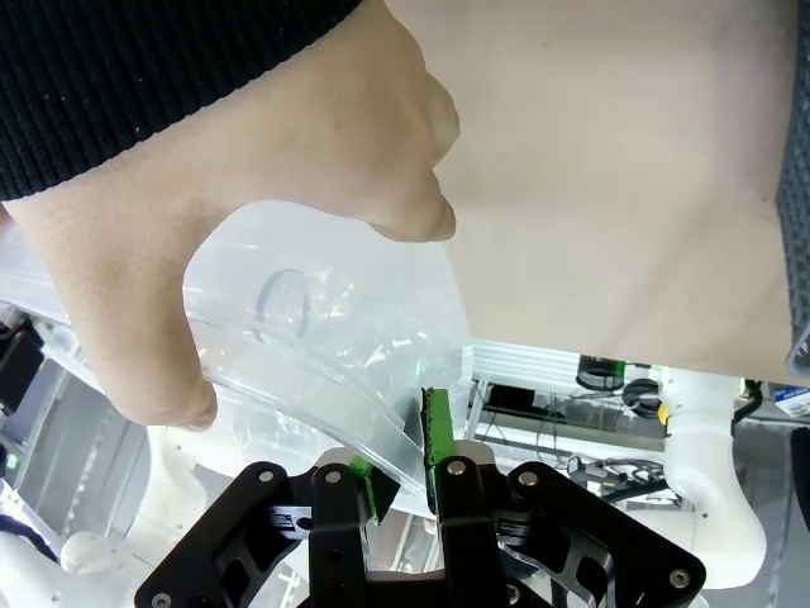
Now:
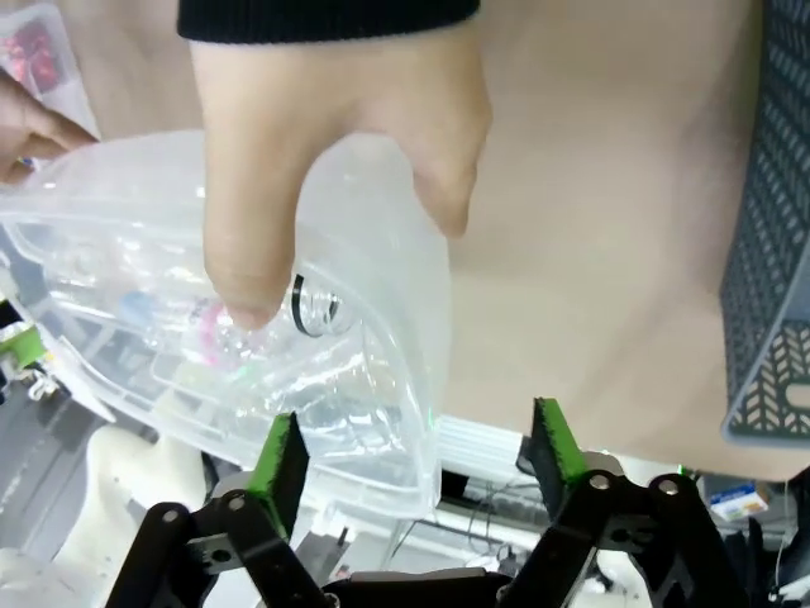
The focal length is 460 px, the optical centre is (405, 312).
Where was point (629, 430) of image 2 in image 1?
[688, 344]
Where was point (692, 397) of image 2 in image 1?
[752, 310]
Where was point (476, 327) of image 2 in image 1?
[515, 252]
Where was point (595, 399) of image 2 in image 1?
[650, 316]
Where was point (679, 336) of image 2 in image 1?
[734, 248]
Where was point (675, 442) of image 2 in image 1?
[736, 355]
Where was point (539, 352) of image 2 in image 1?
[586, 273]
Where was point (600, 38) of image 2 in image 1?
out of view
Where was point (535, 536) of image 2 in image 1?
[603, 446]
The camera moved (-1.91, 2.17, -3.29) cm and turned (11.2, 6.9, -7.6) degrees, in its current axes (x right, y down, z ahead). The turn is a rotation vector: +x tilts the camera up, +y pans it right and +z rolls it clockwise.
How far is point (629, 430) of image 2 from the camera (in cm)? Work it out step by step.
In image 1: (688, 344)
Lens distortion: too large to triangulate
Depth ≈ 48.5 cm
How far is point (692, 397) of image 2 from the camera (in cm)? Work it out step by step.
In image 1: (752, 310)
Lens distortion: too large to triangulate
Depth ≈ 41.2 cm
